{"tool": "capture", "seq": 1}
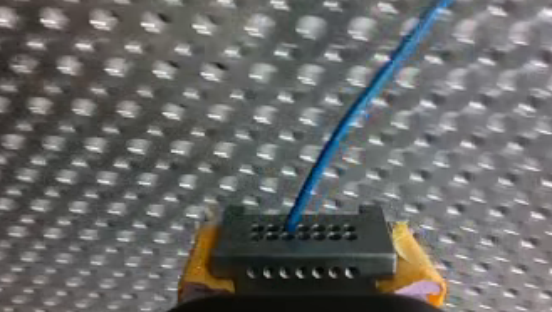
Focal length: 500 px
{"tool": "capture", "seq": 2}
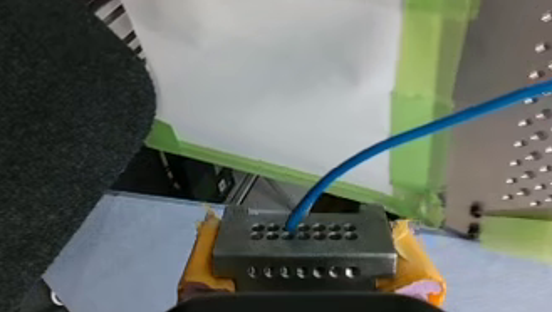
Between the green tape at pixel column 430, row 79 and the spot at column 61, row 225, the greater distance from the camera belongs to the spot at column 61, row 225.
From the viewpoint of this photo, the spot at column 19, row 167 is 41.5 centimeters away.
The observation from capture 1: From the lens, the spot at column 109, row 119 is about 23.0 centimeters away.
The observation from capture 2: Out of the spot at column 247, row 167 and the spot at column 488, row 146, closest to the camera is the spot at column 488, row 146.
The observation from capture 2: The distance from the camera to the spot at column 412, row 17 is 31.4 centimeters.
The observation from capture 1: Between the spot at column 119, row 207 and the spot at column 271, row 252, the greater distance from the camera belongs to the spot at column 119, row 207.
